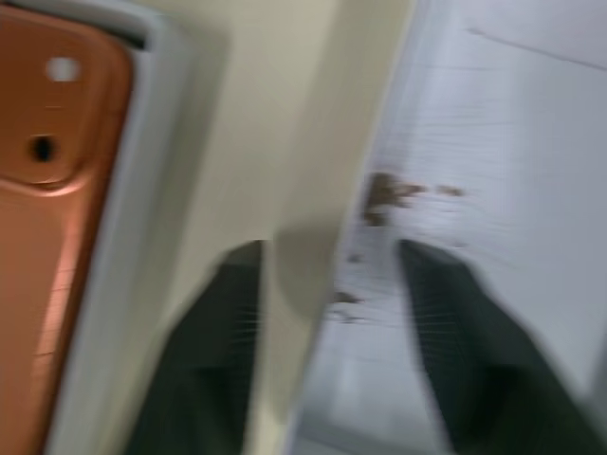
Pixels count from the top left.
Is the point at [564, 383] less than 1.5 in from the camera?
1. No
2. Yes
1.
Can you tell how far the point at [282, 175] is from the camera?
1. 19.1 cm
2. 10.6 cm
2.
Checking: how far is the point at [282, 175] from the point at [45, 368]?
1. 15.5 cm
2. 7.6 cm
2.
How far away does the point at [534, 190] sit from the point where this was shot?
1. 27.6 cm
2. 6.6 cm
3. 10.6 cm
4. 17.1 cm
3.
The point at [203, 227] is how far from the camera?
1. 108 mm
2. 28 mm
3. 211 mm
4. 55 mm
1.
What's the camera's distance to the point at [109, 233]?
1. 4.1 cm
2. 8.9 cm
2.
